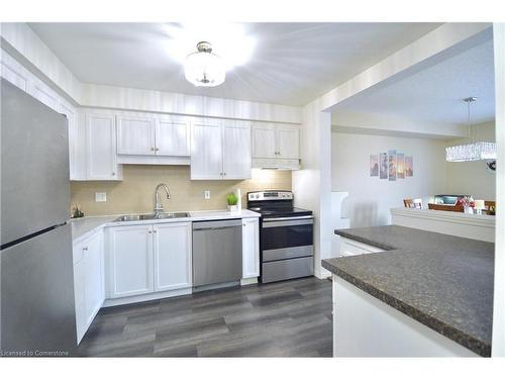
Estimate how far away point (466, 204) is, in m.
3.189
